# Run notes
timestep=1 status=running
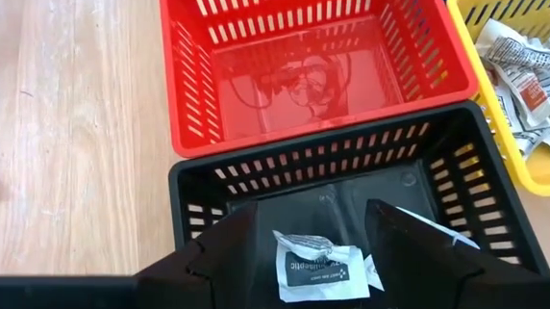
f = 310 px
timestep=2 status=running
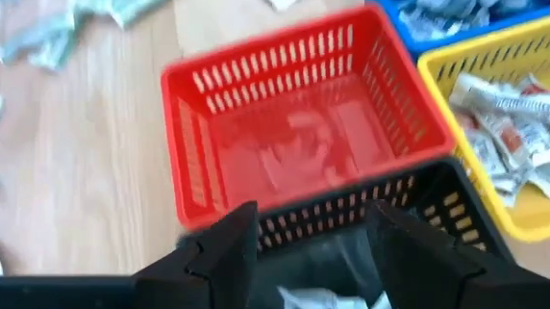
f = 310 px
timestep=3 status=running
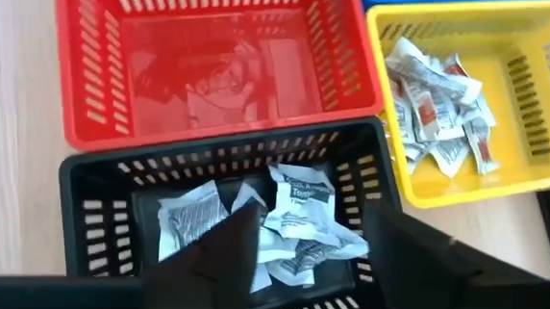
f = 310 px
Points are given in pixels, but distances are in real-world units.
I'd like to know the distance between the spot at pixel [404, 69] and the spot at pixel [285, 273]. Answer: 15.2 cm
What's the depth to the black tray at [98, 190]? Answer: 15.4 cm
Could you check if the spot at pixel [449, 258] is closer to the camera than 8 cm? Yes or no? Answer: yes
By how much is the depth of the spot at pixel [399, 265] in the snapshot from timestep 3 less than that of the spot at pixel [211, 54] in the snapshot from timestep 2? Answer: 12.9 cm
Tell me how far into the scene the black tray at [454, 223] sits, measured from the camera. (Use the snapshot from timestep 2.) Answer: 16.6 cm
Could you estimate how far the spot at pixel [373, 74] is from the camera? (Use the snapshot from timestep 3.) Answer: 16.4 cm
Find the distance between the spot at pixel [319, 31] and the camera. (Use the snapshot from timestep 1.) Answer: 22.9 cm
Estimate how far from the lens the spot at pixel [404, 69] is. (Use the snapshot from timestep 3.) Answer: 20.8 cm
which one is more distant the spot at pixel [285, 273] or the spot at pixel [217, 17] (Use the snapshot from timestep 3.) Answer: the spot at pixel [217, 17]
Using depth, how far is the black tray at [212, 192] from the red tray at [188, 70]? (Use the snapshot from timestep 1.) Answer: 7.3 cm
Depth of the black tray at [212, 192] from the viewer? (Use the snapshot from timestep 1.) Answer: 17.8 cm
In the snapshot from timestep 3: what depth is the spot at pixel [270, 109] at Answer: 20.9 cm
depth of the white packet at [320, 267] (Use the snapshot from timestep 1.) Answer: 17.0 cm
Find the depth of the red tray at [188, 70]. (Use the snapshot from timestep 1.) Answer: 18.6 cm
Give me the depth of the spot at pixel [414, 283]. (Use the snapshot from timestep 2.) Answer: 7.4 cm
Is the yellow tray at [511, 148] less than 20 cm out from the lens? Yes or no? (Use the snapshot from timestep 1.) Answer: yes
